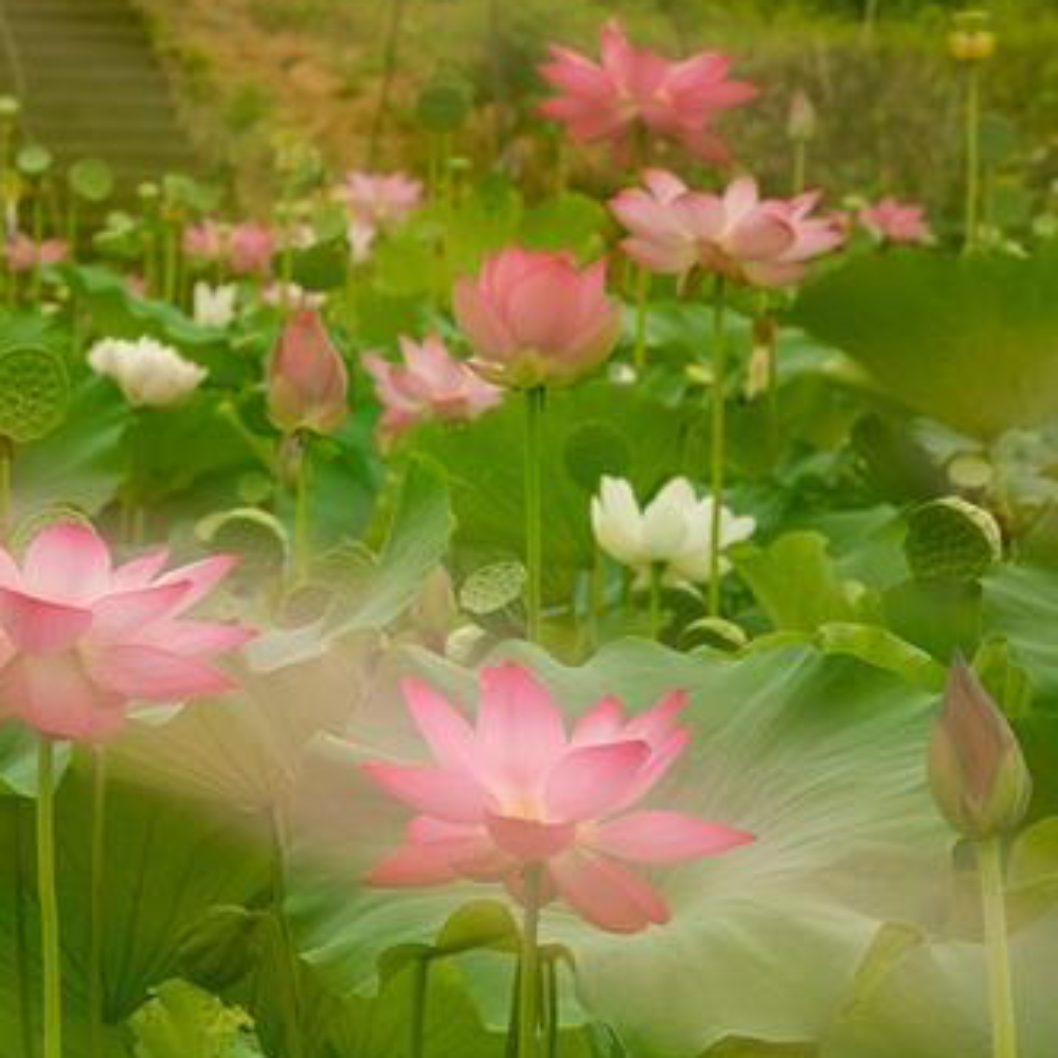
Taking 600 cm as the threshold, is the pink lotus flower at pixel (55, 627) beyond it from the camera? (Y/N)
Answer:
N
Depth estimate for the green stalk at pixel (49, 942), please. Use centimetres. Reply in plain English.
Answer:
The green stalk at pixel (49, 942) lies at roughly 258 cm from the camera.
Need to know the nearer one: the lotus flower bud at pixel (976, 760) or the large green lotus leaf at pixel (722, 910). Reply in plain English.
Answer:
For the lotus flower bud at pixel (976, 760) versus the large green lotus leaf at pixel (722, 910), closer to the camera is the lotus flower bud.
Determine whether the white lotus flower at pixel (662, 529) is positioned at a distance of less than 200 cm from the camera. (Y/N)
Answer:
N
Point (462, 754) vs point (1050, 646): is the first one farther from the camera? (Y/N)
Answer:
N
Length of the straight line joining the large green lotus leaf at pixel (722, 910) and the white lotus flower at pixel (662, 529) in centimetres? Reply in plain English.
Answer:
Going straight from the large green lotus leaf at pixel (722, 910) to the white lotus flower at pixel (662, 529) covers 152 cm.
Say the depth of point (14, 996). Use centimetres. Reply in plain English.
Answer:
In camera coordinates, point (14, 996) has a depth of 295 cm.
please estimate depth for point (328, 922)
Use centimetres. Reply in plain English.
Answer:
Point (328, 922) lies at roughly 277 cm from the camera.
